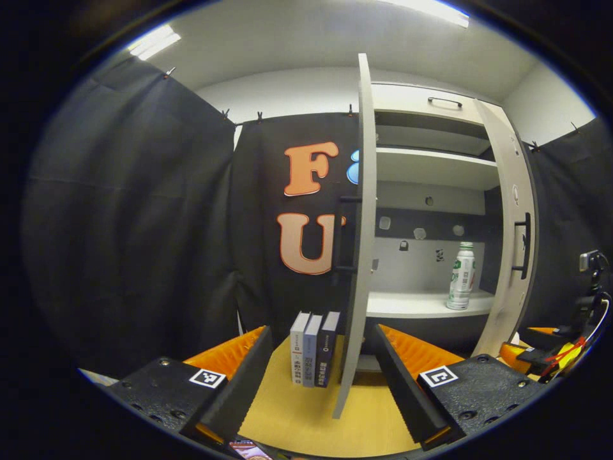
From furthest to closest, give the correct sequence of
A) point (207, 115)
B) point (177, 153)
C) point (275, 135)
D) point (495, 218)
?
point (275, 135)
point (207, 115)
point (177, 153)
point (495, 218)

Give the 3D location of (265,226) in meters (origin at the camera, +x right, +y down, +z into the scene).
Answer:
(-0.214, -0.021, 1.042)

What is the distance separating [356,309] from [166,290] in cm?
73.1

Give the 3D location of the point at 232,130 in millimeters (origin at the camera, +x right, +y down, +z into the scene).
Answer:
(-477, -710, 1086)

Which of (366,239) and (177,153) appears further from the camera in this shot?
(177,153)

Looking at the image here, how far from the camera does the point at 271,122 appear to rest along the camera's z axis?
1.112 metres

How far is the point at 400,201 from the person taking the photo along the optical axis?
2.348 ft

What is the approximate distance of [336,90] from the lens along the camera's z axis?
1.093 meters

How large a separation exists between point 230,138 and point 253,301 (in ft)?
3.513

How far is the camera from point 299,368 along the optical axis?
473 millimetres

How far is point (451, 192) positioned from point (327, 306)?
81.9cm

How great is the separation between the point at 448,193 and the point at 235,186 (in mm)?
1046

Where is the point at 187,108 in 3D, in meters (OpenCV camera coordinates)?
(-0.590, -0.655, 0.688)

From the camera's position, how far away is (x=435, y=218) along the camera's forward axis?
0.669 m

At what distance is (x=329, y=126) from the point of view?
100.7 cm

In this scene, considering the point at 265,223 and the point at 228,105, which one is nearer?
the point at 265,223

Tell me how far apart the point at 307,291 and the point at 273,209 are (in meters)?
0.502

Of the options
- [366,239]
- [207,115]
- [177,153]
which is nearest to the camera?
[366,239]

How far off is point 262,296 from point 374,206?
950 mm

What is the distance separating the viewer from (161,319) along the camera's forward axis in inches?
21.61

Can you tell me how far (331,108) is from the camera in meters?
1.057

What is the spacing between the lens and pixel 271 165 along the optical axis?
1.060 metres

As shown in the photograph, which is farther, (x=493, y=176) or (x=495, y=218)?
(x=495, y=218)
